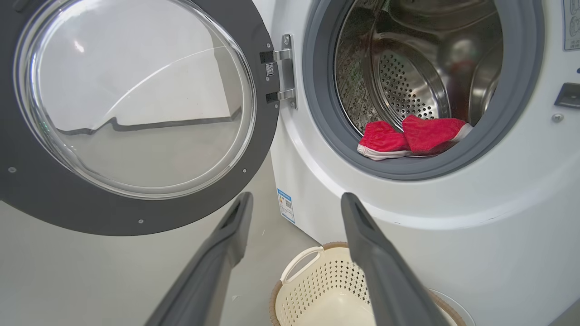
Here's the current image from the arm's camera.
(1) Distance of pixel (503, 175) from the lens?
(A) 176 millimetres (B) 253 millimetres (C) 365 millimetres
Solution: B
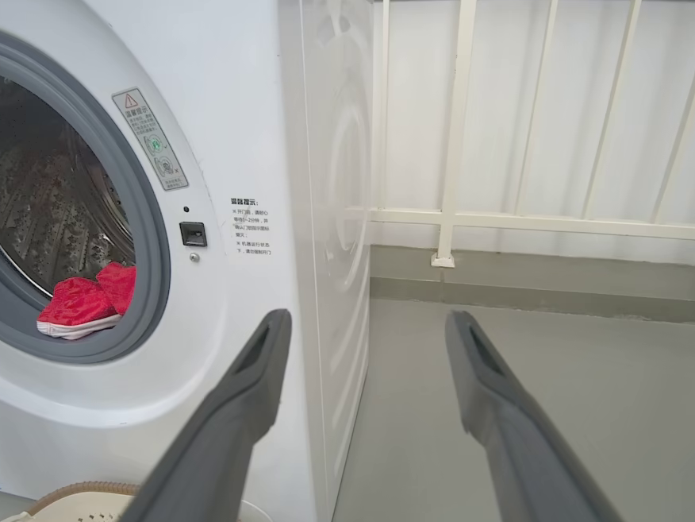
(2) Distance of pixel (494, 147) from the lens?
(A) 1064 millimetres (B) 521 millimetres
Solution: A
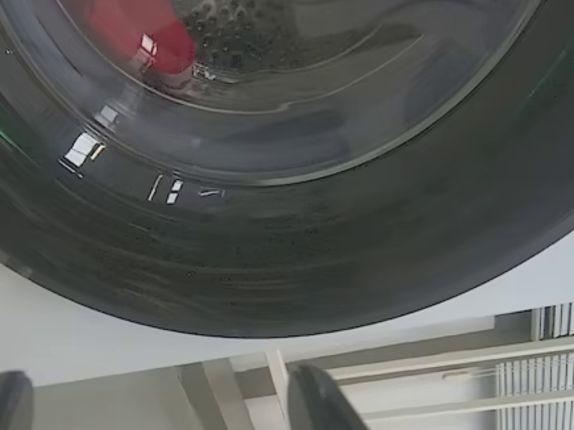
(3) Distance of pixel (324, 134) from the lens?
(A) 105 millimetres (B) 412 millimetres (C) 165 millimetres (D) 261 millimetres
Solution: B
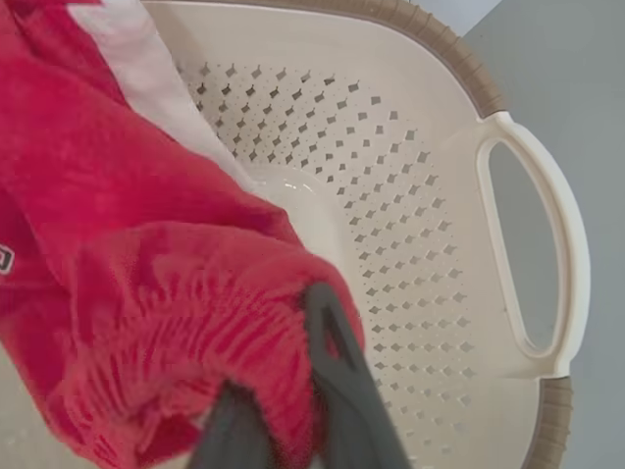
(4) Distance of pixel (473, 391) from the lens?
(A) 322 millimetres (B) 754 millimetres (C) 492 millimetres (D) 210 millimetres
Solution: D
